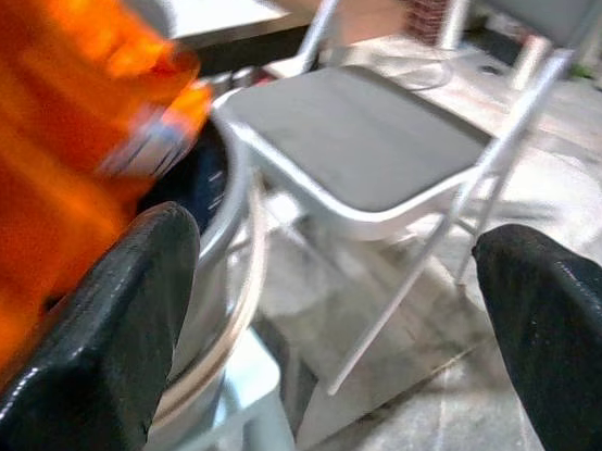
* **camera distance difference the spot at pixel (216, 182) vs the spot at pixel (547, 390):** 0.247m
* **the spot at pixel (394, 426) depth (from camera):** 0.799m
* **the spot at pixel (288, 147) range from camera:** 0.646m
